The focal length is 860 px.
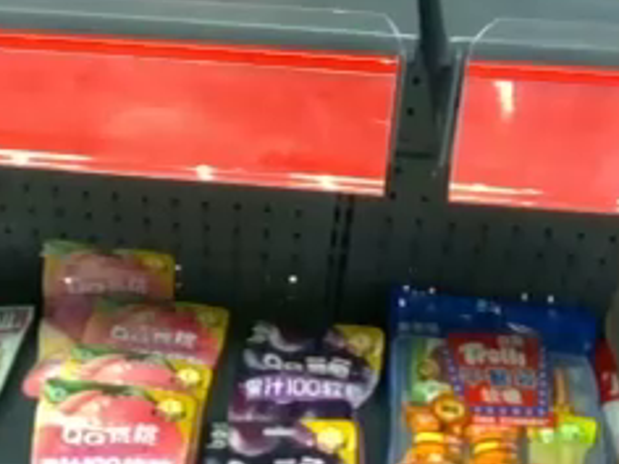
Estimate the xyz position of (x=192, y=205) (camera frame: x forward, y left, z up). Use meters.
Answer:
(0.669, 0.093, 0.019)

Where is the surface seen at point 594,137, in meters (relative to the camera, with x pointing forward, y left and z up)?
(0.251, -0.078, 0.025)

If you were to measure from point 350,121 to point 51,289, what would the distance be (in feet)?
1.715

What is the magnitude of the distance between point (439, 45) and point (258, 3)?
54 mm

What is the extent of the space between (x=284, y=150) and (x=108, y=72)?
0.183ft

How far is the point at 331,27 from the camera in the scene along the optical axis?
9.88 inches

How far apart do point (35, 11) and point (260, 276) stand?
480 mm

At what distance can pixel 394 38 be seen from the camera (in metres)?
0.251

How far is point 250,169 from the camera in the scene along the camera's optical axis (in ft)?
0.841

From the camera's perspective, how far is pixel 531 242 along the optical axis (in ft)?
2.249

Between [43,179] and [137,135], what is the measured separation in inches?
17.06

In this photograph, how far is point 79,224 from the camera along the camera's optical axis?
684 millimetres

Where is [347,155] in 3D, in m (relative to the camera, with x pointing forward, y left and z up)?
(0.255, -0.010, 0.021)

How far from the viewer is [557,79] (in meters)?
0.249

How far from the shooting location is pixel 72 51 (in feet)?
0.824

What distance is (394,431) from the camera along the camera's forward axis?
23.72 inches

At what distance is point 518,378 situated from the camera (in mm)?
646

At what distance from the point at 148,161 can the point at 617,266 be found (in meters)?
0.531
